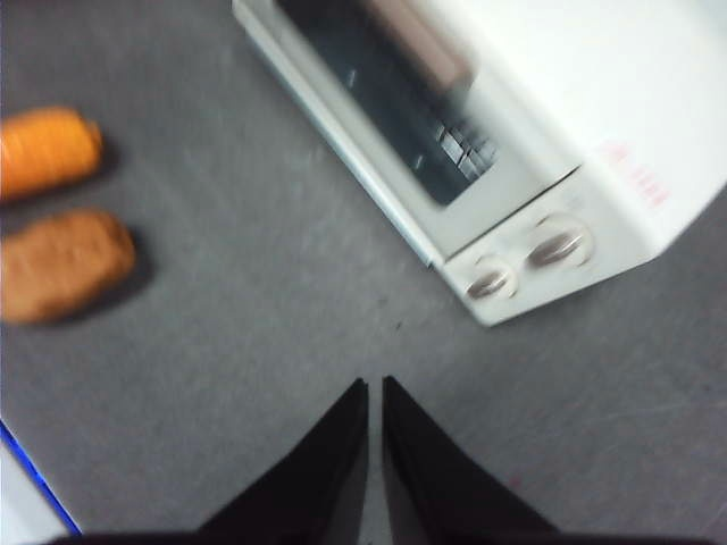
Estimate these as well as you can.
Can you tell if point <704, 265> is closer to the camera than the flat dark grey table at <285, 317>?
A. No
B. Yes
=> A. No
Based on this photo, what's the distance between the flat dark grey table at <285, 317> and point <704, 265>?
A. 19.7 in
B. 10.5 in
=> A. 19.7 in
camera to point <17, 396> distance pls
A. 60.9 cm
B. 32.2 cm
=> B. 32.2 cm
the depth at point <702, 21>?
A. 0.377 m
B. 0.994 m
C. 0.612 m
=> A. 0.377 m
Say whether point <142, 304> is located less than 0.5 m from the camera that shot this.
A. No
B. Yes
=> B. Yes
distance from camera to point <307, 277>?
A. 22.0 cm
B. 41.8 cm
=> B. 41.8 cm
